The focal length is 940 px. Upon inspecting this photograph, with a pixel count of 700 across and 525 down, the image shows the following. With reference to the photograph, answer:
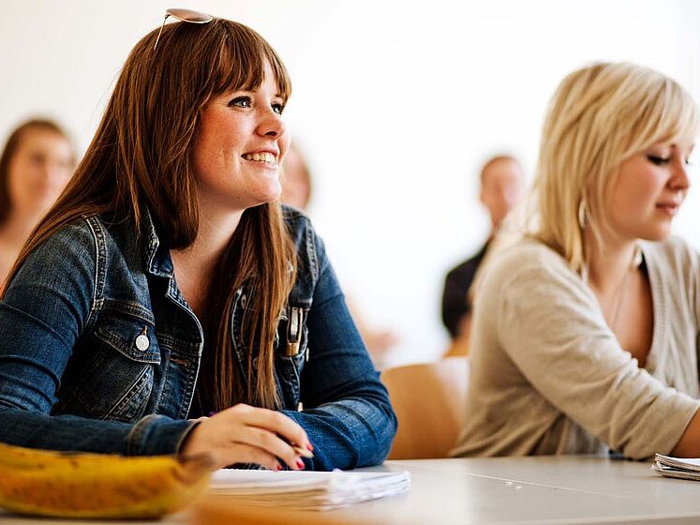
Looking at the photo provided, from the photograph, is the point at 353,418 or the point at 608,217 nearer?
the point at 353,418

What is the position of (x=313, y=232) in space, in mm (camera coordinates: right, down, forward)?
(-67, -54, 1732)

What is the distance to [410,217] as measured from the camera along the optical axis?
4.43 metres

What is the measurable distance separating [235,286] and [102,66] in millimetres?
2462

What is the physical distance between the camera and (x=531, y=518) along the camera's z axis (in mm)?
874

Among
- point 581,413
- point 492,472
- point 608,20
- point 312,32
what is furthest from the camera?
point 608,20

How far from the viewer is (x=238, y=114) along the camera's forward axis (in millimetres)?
1501

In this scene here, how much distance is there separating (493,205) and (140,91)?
10.8 ft

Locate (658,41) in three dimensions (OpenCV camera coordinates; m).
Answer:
(1.64, -1.17, 4.99)

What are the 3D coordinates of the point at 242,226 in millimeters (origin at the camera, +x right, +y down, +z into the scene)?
(-187, -63, 1634)

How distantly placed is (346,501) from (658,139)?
1.24m

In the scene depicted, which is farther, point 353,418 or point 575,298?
point 575,298

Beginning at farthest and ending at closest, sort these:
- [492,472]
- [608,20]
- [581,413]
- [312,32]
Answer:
[608,20], [312,32], [581,413], [492,472]

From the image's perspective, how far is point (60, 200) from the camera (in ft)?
4.80

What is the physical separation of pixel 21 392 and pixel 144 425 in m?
0.21

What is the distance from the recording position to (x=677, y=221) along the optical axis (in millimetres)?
4820

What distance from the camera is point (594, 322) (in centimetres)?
176

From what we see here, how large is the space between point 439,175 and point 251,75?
10.1ft

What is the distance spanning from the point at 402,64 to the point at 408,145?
1.29ft

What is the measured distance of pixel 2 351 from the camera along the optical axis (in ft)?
3.99

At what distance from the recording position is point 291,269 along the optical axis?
1621mm

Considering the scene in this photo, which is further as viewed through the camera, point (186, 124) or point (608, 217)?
point (608, 217)

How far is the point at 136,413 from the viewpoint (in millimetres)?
1370
